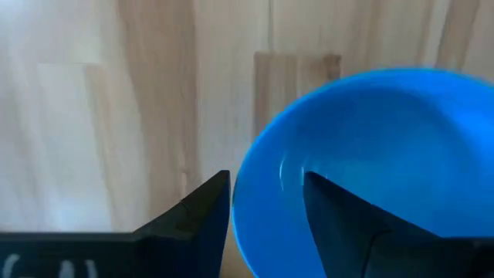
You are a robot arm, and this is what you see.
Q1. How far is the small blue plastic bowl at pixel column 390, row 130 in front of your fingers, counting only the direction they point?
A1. I'd say 2.2 centimeters.

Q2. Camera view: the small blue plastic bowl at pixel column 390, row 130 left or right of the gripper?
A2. Should be right.

